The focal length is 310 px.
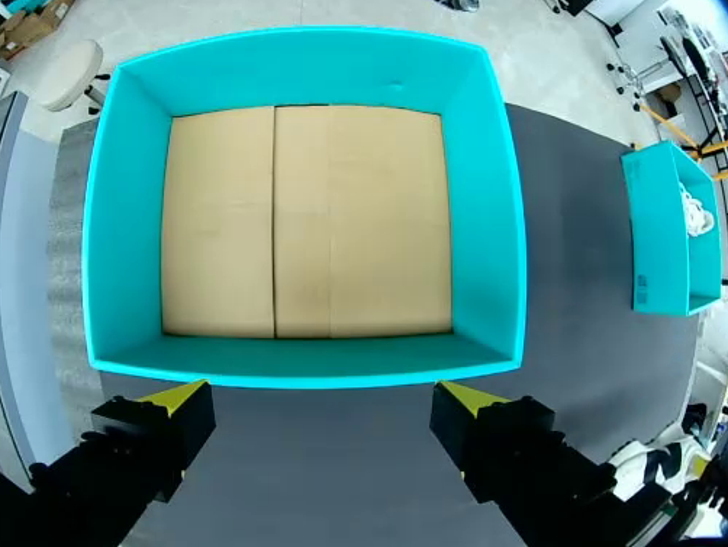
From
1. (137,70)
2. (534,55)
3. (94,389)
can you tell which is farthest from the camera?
(534,55)

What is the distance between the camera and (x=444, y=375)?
8.61 inches

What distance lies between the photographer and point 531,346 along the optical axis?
38.3cm

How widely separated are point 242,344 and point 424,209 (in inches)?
10.08

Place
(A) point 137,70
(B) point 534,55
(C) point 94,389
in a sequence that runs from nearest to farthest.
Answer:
(A) point 137,70, (C) point 94,389, (B) point 534,55

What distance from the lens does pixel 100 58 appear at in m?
0.59

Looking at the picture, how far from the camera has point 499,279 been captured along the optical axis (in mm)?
259

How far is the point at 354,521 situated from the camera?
352 mm

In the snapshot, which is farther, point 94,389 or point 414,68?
point 94,389

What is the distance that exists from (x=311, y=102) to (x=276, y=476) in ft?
1.60

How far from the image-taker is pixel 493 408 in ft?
0.26

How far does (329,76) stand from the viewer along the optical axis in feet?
0.91

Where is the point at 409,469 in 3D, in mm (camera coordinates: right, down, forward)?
(72, 270, 361)

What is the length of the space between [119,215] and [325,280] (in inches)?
9.18

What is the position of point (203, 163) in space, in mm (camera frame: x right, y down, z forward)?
(-191, -135, 319)

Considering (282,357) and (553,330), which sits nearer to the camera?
(282,357)

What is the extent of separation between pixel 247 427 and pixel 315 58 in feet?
1.40

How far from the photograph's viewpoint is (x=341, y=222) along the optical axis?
0.34 m

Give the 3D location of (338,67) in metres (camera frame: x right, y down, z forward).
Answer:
(-0.019, -0.210, 0.262)

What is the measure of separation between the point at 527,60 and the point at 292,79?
154.9cm

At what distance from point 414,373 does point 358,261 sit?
16.1cm

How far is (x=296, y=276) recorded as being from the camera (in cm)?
33.5

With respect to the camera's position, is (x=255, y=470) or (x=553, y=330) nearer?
(x=255, y=470)
